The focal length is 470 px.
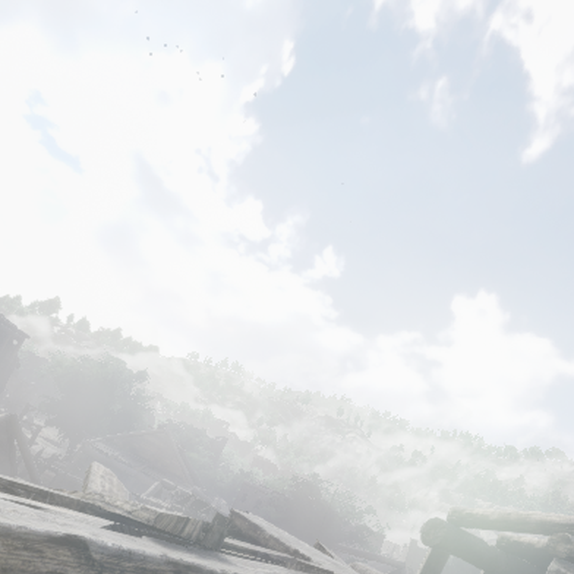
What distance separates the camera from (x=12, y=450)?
93.4ft

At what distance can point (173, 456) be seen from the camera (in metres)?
39.9

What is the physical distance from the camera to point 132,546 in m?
2.01

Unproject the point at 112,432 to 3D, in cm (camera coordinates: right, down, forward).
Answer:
(-1852, 1625, 5168)

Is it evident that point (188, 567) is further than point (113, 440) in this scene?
No

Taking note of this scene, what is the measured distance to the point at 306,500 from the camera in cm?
4064

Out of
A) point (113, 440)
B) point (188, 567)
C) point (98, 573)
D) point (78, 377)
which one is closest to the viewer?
point (98, 573)

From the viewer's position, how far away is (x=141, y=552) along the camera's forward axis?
2.01 meters

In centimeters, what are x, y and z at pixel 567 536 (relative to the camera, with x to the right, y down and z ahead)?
(478, 427, 700)

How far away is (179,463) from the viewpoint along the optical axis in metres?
39.7

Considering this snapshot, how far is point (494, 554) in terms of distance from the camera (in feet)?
31.2

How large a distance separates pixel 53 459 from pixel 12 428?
1116 cm

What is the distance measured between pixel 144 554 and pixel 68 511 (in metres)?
0.63

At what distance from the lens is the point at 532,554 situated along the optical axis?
9392 mm

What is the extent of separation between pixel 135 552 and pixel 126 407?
54973mm

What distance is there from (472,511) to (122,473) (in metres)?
38.5

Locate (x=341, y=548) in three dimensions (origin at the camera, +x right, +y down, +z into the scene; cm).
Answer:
(335, 1576, 2609)

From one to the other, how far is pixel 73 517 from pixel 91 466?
3069 mm

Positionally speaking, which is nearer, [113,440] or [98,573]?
[98,573]

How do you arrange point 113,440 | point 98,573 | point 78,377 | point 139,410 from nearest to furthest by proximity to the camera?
point 98,573 < point 113,440 < point 78,377 < point 139,410

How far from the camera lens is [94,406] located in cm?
5052

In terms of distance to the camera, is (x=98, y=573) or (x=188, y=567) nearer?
(x=98, y=573)

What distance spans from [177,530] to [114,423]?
54374 mm
